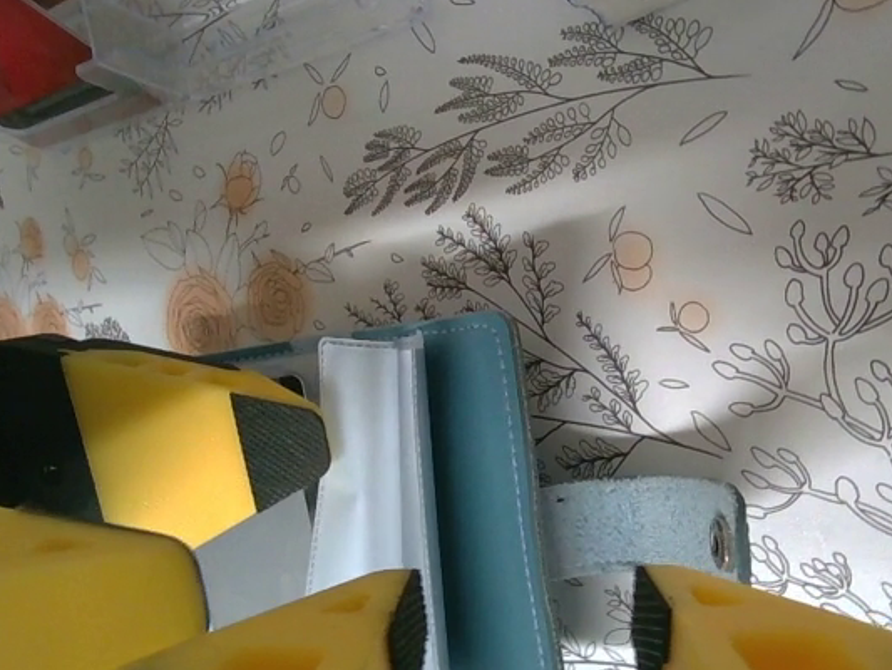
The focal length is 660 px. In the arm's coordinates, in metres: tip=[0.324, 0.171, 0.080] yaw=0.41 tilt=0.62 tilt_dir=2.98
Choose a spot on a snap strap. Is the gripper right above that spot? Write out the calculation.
Snap strap: pixel (641, 535)
Where the gripper would land: (655, 488)
Offset right in the picture ≈ -0.002 m
Offset up in the picture ≈ -0.010 m
Picture right, in the arm's axes = (cos(yaw), sin(yaw)) = (cos(0.41), sin(0.41)) = (0.917, 0.399)
Picture up, in the arm's axes = (-sin(yaw), cos(yaw)) = (-0.399, 0.917)
Move = offset right × picture right + offset up × picture up = -0.002 × (0.917, 0.399) + (-0.010) × (-0.399, 0.917) = (0.002, -0.010) m
Target = tip + move = (0.324, 0.171) + (0.002, -0.010) = (0.326, 0.161) m
Distance to move = √(0.002² + (-0.010)²) = 0.010 m
Lined up (within 0.02 m)? 0.010 < 0.02, so yes
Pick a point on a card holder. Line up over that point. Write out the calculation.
Card holder: pixel (477, 449)
Where the gripper would land: (655, 488)
Offset right in the picture ≈ -0.034 m
Offset up in the picture ≈ 0.008 m
Picture right, in the arm's axes = (cos(yaw), sin(yaw)) = (cos(0.41), sin(0.41)) = (0.917, 0.399)
Picture up, in the arm's axes = (-sin(yaw), cos(yaw)) = (-0.399, 0.917)
Move = offset right × picture right + offset up × picture up = -0.034 × (0.917, 0.399) + 0.008 × (-0.399, 0.917) = (-0.034, -0.006) m
Target = tip + move = (0.324, 0.171) + (-0.034, -0.006) = (0.290, 0.165) m
Distance to move = √((-0.034)² + (-0.006)²) = 0.035 m
Already lined up (within 0.02 m)? 0.035 ≥ 0.02, so no
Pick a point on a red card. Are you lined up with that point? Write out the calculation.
Red card: pixel (22, 47)
Where the gripper would land: (655, 488)
Offset right in the picture ≈ -0.198 m
Offset up in the picture ≈ 0.120 m
Picture right, in the arm's axes = (cos(yaw), sin(yaw)) = (cos(0.41), sin(0.41)) = (0.917, 0.399)
Picture up, in the arm's axes = (-sin(yaw), cos(yaw)) = (-0.399, 0.917)
Move = offset right × picture right + offset up × picture up = -0.198 × (0.917, 0.399) + 0.120 × (-0.399, 0.917) = (-0.229, 0.031) m
Target = tip + move = (0.324, 0.171) + (-0.229, 0.031) = (0.095, 0.202) m
Distance to move = √((-0.229)² + 0.031²) = 0.231 m
Lined up (within 0.02 m)? 0.231 ≥ 0.02, so no
